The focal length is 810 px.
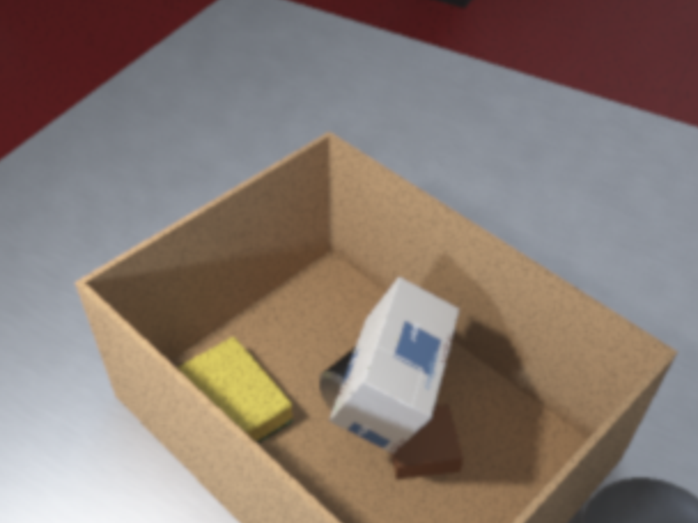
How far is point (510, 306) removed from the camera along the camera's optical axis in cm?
75.8

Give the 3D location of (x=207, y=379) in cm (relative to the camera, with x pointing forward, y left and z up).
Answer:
(78.0, 13.6, -11.5)

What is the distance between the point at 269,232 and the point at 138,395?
21.7cm

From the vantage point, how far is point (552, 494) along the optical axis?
562mm

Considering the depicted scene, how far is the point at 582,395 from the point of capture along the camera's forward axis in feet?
2.458

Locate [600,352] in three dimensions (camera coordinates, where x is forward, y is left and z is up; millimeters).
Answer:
(700, -220, -80)

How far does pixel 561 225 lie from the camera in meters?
0.989

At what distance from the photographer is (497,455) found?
0.763 metres

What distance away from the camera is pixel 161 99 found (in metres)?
1.157

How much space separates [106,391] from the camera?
812mm

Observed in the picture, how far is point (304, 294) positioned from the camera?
2.957 feet

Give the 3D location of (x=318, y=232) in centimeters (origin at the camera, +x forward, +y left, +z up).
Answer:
(91.0, 3.5, 3.1)

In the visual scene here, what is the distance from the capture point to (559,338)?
0.731 metres
